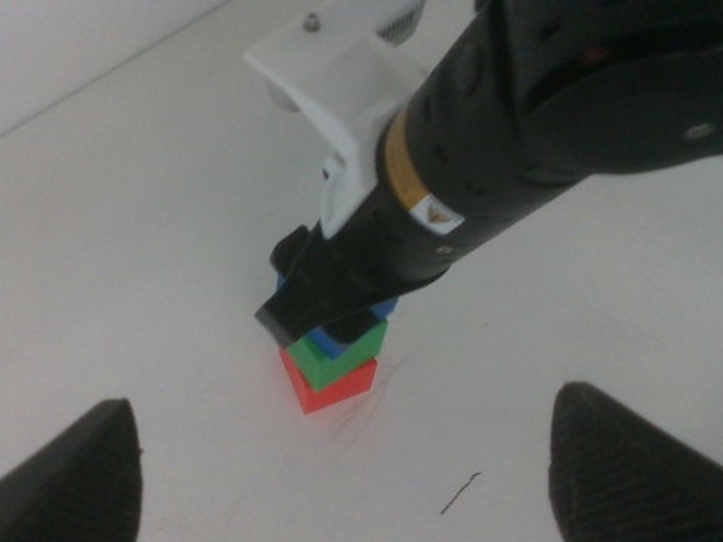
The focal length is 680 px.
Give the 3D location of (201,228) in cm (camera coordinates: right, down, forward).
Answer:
(-13.5, -3.6, 57.0)

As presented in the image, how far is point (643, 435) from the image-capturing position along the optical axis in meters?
0.097

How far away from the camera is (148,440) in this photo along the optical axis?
0.472 metres

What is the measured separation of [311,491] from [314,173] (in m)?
0.277

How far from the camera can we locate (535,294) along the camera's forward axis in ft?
1.797

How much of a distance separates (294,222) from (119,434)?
0.474m

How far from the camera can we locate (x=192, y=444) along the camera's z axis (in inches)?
18.59

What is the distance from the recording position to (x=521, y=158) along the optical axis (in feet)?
0.614

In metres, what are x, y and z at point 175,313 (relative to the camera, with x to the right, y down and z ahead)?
(-0.145, 0.034, 0.527)

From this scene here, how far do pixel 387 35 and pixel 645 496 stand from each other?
0.747ft

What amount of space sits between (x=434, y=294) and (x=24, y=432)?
1.042ft

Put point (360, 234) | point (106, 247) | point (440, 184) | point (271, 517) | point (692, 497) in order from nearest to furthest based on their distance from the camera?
1. point (692, 497)
2. point (440, 184)
3. point (360, 234)
4. point (271, 517)
5. point (106, 247)

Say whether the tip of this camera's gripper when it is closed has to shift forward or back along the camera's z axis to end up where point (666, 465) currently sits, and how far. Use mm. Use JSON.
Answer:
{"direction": "back", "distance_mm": 30}

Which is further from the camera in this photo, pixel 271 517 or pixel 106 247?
pixel 106 247

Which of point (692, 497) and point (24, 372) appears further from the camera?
point (24, 372)

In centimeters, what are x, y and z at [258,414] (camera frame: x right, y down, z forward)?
(-7.4, 10.3, 48.6)

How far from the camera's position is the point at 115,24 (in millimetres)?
611

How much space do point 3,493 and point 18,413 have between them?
0.444 meters

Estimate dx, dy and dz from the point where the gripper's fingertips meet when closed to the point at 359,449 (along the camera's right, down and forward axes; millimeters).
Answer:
(0, 93, 357)

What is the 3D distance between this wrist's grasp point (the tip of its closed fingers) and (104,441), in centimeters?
4.1

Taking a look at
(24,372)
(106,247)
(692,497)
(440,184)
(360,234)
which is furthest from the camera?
(106,247)

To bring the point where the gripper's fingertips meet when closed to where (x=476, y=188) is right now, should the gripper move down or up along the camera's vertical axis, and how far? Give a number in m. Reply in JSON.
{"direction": "up", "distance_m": 0.056}

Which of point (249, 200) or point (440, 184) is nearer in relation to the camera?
point (440, 184)

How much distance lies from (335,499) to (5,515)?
1.309ft

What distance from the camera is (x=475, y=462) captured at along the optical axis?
476 mm

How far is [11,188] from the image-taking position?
57.0cm

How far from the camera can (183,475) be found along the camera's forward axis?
1.511 feet
